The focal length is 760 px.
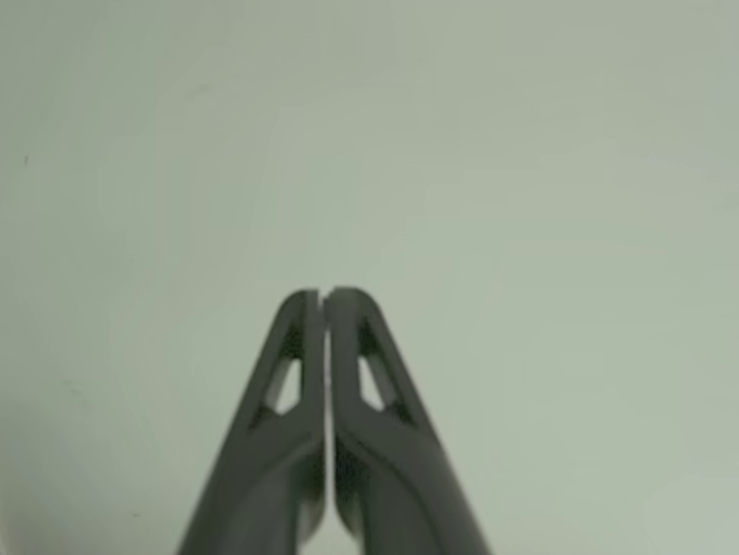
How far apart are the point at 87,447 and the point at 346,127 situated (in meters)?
0.49

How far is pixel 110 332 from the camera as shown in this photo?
79.4cm

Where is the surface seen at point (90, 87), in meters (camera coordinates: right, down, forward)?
(-0.254, -0.174, 0.670)

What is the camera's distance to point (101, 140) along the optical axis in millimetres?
695

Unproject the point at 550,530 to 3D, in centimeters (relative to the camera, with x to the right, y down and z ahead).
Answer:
(22.0, 30.7, 94.3)

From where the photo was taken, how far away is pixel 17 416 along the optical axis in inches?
33.27

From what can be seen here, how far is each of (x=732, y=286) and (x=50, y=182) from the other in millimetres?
687

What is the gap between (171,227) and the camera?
2.428 feet

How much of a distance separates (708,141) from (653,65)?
95 mm

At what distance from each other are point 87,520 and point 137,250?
38.8 cm

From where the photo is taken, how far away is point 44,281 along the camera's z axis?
762mm

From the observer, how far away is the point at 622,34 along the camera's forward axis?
0.67 meters

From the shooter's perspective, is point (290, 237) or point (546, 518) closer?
point (290, 237)

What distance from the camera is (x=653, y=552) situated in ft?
3.17

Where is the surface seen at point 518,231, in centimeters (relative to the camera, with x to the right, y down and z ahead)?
(14.6, -4.5, 75.6)

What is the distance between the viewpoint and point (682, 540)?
95.6cm

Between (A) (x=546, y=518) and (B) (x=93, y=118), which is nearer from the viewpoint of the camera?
(B) (x=93, y=118)

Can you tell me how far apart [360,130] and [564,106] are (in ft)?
0.61

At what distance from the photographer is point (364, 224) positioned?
74.6 cm

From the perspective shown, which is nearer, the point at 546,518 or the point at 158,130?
the point at 158,130

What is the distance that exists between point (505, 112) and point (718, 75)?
0.617 feet
